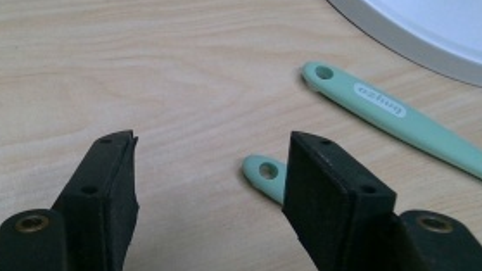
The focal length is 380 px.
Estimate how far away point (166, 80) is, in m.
0.156
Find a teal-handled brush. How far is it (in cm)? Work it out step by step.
Pixel: (361, 97)
Edge pixels: (423, 151), (438, 125)
Size in the image = sqrt((438 - 423)**2 + (151 - 125)**2) = 30 px
True size ~ 1.3 cm
Depth = focal length * true size / size in the image = 380 * 1.3 / 30 = 16.5 cm
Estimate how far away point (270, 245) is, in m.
0.130
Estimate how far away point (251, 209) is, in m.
0.135
